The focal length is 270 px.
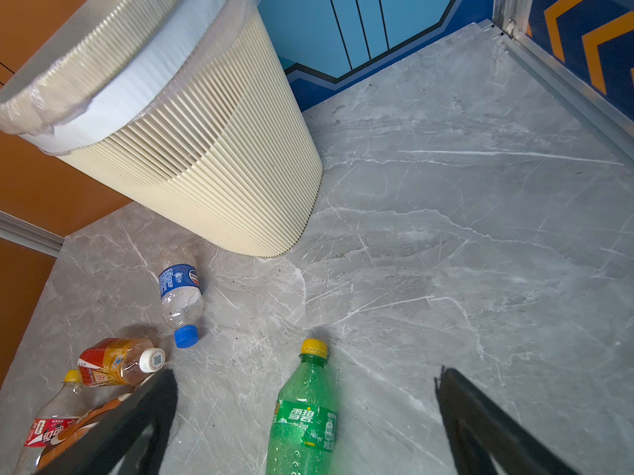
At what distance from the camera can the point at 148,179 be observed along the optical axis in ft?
0.794

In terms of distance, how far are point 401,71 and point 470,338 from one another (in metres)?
0.425

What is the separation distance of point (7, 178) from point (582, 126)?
1059 mm

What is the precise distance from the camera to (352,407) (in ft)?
0.934

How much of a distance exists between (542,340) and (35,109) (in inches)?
16.86

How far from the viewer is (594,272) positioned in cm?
25.5

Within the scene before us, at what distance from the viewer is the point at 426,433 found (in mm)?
253

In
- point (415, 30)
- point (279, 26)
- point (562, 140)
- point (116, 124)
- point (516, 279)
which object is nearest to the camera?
point (116, 124)

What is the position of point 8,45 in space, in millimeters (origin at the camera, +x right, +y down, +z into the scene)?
(-495, -288, 399)

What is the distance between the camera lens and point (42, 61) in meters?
0.287

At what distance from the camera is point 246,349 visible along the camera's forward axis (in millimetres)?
362

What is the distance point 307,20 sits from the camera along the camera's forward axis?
17.27 inches

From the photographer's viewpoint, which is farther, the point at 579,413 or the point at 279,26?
the point at 279,26

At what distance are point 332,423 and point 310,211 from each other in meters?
0.256

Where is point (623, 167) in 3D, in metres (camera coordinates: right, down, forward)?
(0.311, -0.067, 0.282)

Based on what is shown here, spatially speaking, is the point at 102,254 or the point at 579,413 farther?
the point at 102,254

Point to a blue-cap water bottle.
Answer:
(179, 288)

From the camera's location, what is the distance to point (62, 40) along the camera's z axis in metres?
0.300
